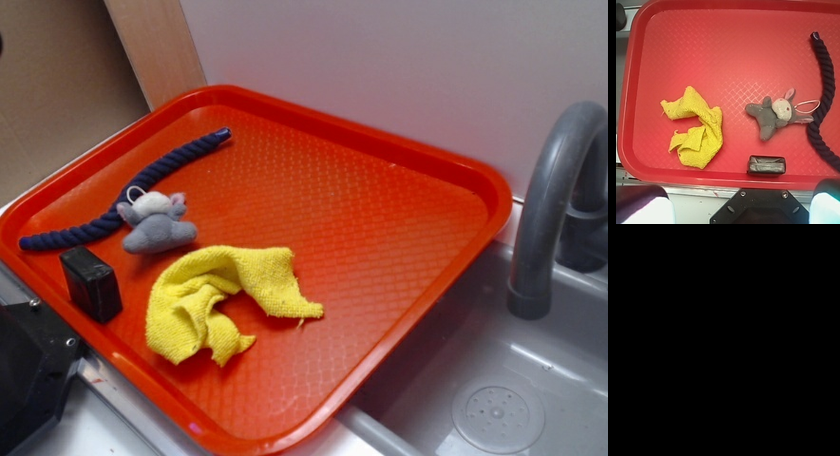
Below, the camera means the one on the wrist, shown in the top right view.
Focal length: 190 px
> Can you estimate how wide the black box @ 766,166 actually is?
About 2.2 centimeters
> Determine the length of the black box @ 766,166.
About 4.8 centimeters
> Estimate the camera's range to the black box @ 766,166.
About 24.4 centimeters
